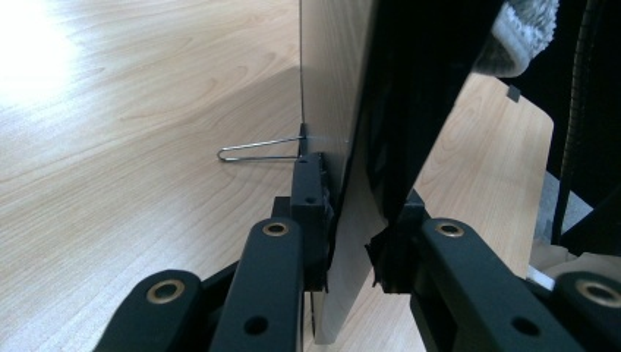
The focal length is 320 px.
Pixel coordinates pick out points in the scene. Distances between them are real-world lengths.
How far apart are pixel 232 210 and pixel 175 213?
0.04 meters

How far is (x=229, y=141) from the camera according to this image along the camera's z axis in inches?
10.86

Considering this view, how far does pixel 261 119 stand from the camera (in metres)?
0.30

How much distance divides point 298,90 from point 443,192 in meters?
0.19

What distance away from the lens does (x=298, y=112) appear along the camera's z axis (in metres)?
0.33

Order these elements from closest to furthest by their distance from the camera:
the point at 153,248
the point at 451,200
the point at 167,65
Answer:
the point at 153,248
the point at 167,65
the point at 451,200

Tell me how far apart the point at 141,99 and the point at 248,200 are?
130 mm

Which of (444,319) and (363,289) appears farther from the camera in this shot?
(363,289)

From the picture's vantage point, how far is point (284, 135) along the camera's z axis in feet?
0.99

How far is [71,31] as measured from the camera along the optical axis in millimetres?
289

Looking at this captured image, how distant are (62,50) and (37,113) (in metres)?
0.08

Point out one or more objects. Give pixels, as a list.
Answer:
- thin wire stand (257, 151)
- thin board (333, 110)

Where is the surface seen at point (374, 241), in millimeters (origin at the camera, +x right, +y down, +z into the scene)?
(15, 15, 75)

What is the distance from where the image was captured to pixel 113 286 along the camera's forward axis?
0.611 feet

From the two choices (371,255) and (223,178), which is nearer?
(371,255)

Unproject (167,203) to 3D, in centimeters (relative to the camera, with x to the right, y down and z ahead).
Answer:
(-10.2, 1.9, 22.6)

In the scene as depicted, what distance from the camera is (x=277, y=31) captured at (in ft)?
1.31

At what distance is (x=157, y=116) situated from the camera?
0.27 m
